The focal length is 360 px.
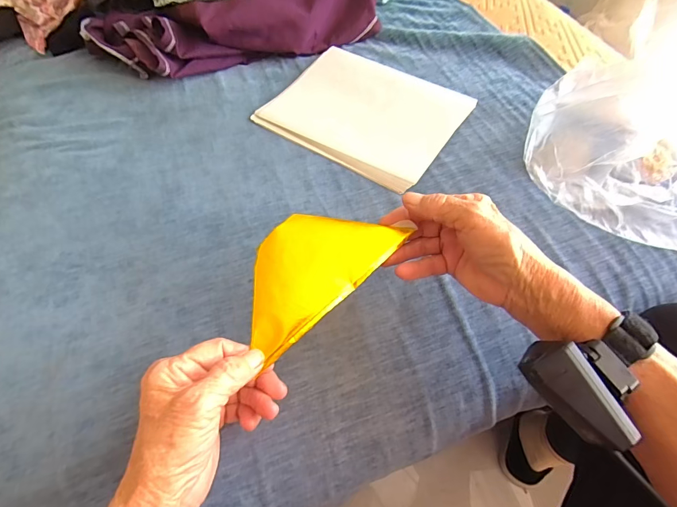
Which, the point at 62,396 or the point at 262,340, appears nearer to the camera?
the point at 262,340

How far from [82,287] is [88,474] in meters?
0.182

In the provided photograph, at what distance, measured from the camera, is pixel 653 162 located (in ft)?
1.278

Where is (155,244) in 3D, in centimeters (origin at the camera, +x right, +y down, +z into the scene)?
(-20.5, -1.1, 40.8)

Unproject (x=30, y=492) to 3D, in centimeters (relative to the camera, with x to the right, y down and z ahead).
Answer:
(-24.1, 18.7, 28.4)

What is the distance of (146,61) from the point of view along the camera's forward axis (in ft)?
1.728

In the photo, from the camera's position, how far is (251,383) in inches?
11.26

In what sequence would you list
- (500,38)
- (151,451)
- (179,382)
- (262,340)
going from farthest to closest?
(500,38)
(262,340)
(179,382)
(151,451)

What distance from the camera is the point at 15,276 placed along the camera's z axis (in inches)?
15.22

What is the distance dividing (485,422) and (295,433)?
0.173 meters

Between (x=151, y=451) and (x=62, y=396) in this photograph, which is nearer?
(x=151, y=451)

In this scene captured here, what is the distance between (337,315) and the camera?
0.353 m

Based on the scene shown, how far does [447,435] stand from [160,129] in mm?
517

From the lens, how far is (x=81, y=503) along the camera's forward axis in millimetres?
279

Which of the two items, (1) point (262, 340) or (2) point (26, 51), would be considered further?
(2) point (26, 51)

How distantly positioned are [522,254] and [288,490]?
0.261 m

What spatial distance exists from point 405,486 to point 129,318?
0.536m

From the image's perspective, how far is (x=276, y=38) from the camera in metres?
0.570

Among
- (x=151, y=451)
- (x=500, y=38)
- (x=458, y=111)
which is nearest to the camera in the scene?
(x=151, y=451)

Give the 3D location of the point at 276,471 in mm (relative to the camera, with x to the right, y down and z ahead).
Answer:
(-50, 176, 293)

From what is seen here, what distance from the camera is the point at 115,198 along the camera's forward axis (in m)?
0.443

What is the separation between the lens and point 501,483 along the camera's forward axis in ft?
2.031

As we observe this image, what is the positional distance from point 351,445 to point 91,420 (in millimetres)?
220
